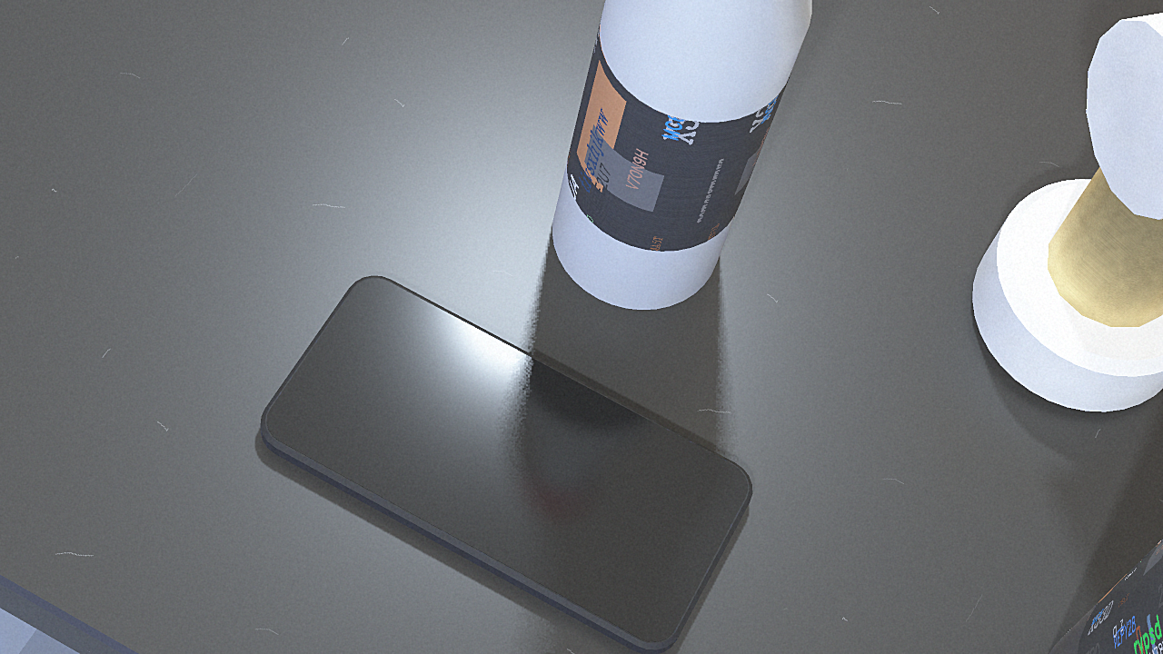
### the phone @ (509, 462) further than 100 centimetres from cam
no

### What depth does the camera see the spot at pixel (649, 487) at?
64.5 centimetres from the camera.

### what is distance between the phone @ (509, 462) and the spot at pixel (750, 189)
Best guess: 14.7 centimetres.

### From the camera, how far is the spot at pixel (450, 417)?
I'd estimate 64.8 centimetres.

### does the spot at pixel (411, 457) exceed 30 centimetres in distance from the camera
yes

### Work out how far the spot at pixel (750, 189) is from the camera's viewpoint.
Close to 71.7 centimetres.

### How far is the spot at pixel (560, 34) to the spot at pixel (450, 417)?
About 17.0 centimetres, straight-line.

